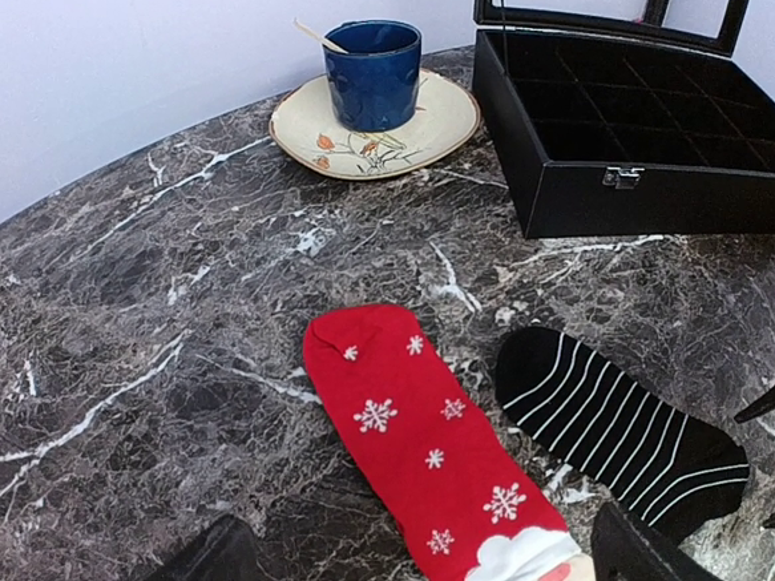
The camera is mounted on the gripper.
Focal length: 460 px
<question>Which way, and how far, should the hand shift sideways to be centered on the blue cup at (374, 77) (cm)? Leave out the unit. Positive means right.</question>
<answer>-3.7</answer>
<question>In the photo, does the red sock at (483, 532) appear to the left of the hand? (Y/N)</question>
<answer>N</answer>
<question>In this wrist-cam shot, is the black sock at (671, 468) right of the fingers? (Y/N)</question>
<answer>Y</answer>
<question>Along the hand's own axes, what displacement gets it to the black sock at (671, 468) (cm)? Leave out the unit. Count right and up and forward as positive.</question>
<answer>15.9, -11.1, 11.6</answer>
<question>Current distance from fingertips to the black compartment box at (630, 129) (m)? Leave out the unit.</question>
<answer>0.384</answer>
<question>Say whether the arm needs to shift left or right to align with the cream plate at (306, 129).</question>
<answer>left</answer>
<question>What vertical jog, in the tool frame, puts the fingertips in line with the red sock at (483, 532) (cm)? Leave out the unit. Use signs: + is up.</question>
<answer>-12.4</answer>
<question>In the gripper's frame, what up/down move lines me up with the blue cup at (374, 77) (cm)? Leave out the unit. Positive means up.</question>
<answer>11.1</answer>
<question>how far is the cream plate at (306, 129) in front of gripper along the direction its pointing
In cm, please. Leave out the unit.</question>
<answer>38.6</answer>
